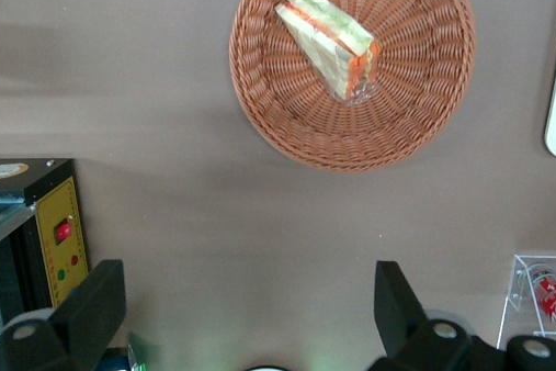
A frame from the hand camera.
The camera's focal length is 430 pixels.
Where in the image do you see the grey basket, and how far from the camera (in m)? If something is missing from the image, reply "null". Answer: null
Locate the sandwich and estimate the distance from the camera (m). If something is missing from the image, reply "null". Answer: <327, 55>, 0.46 m
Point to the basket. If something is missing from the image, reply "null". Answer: <260, 104>
